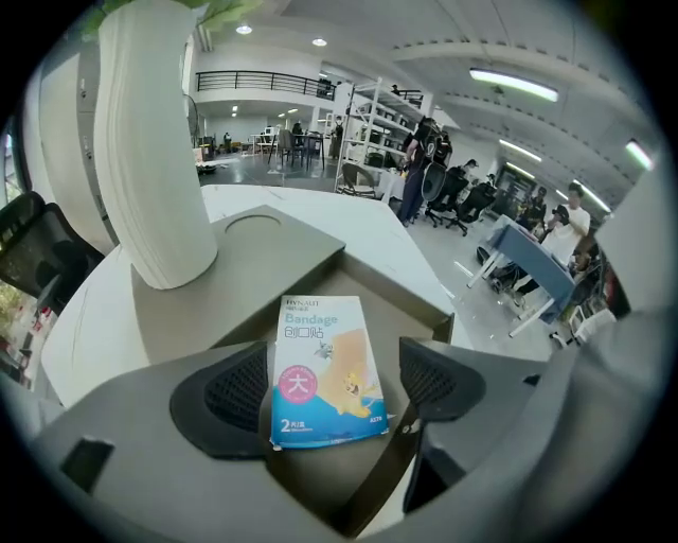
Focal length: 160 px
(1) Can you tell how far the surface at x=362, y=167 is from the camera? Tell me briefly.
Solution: Seen from the camera, the surface at x=362, y=167 lies at a depth of 222.9cm.
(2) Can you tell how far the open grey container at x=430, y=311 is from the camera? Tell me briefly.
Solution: Seen from the camera, the open grey container at x=430, y=311 lies at a depth of 17.4cm.
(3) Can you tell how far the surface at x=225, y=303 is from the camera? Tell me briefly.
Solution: Seen from the camera, the surface at x=225, y=303 lies at a depth of 11.7cm.
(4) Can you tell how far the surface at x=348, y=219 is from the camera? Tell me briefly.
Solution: Seen from the camera, the surface at x=348, y=219 lies at a depth of 40.4cm.
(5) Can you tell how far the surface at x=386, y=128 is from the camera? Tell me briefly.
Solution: Seen from the camera, the surface at x=386, y=128 lies at a depth of 231.8cm.
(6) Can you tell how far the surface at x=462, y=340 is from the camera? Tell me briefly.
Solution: Seen from the camera, the surface at x=462, y=340 lies at a depth of 17.4cm.
